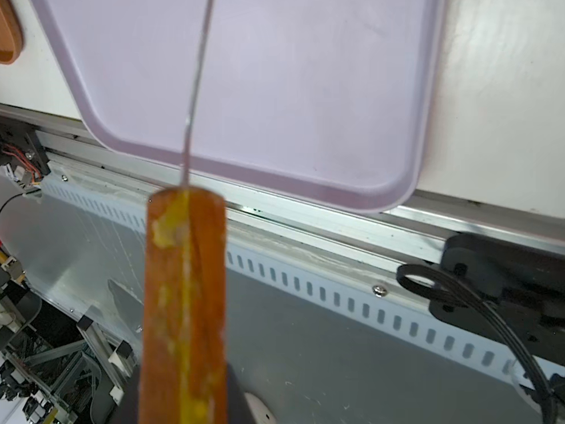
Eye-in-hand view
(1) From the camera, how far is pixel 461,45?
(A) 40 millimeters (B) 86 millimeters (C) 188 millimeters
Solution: C
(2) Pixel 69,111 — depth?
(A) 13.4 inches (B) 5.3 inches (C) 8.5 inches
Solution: A
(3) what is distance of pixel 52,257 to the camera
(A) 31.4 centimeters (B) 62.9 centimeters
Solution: B
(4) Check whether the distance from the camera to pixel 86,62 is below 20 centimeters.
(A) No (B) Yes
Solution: A
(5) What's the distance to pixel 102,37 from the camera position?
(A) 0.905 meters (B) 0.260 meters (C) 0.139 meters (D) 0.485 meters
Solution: B
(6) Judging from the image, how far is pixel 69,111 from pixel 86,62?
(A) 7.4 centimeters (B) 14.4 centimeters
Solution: A
